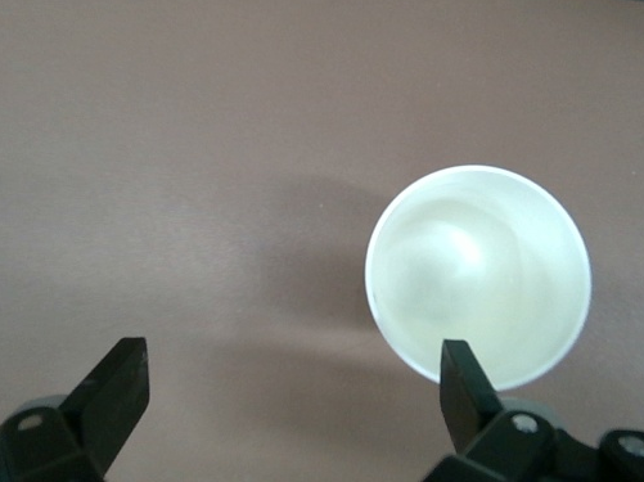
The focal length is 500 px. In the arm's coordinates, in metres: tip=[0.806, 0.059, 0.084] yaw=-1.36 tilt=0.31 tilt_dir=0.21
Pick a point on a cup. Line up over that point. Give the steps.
Cup: at (477, 256)
Going straight down, the gripper lands at: (306, 341)
Error right in the picture ≈ 0.086 m
Error up in the picture ≈ 0.040 m
Picture right, in the arm's axes = (cos(yaw), sin(yaw)) = (cos(-1.36), sin(-1.36)) = (0.209, -0.978)
Picture up, in the arm's axes = (-sin(yaw), cos(yaw)) = (0.978, 0.209)
Move = error right · picture right + error up · picture up = 0.086 · (0.209, -0.978) + 0.040 · (0.978, 0.209) = (0.057, -0.076) m
Target = tip + move = (0.806, 0.059) + (0.057, -0.076) = (0.863, -0.017) m
Length of the move = √(0.057² + (-0.076)²) = 0.095 m
Lined up before moving (within 0.02 m)? 0.095 ≥ 0.02, so no
